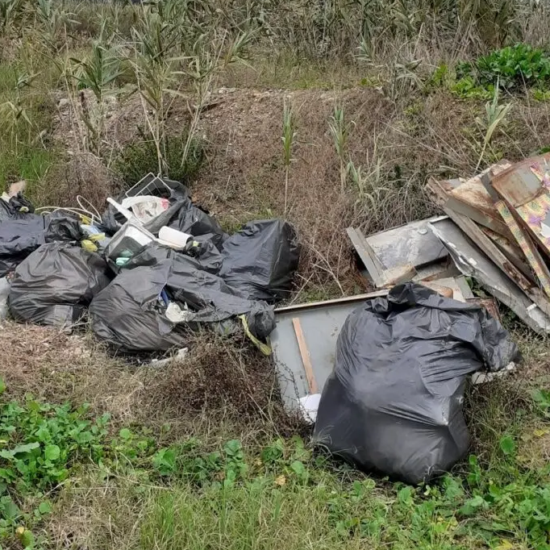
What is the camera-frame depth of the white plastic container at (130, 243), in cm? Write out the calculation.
Edge pixels: (106, 257), (146, 229)
Real size across the line of sight: about 32.9 cm
Size in the image = sqrt((146 - 106)^2 + (257 - 229)^2) = 49 px
Focal length: about 670 px
Distance = focal length * real size / size in the image = 670 * 32.9 / 49 = 449.9 cm
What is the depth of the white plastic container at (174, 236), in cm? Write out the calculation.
Edge pixels: (158, 231), (190, 244)
Real size across the line of sight: about 24.0 cm
Size in the image = sqrt((190 - 158)^2 + (244 - 231)^2) = 35 px
Distance = focal length * real size / size in the image = 670 * 24.0 / 35 = 459.4 cm
